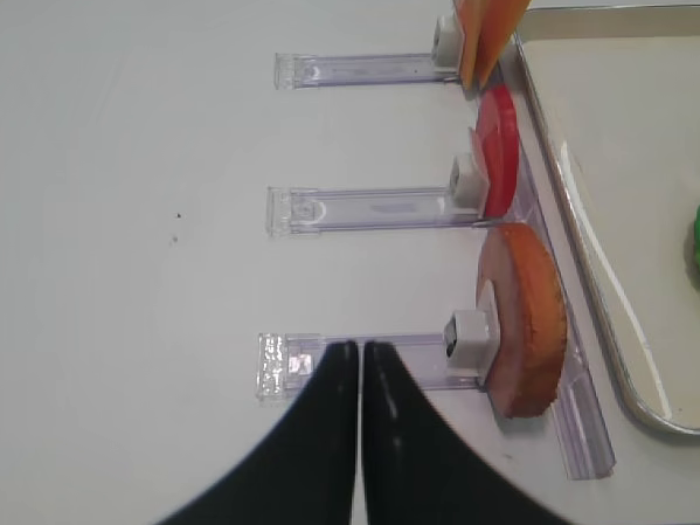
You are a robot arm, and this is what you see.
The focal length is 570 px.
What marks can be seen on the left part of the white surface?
There are a couple of small dark specks on it.
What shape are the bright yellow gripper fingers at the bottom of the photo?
They're tapered, but black, not yellow
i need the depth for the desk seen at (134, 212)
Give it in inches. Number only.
16.5
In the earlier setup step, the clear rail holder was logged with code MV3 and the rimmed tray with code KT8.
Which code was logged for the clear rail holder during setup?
The clear rail holder was logged with code MV3.
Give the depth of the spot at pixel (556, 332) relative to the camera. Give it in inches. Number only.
9.8
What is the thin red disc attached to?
A white block on a clear rail
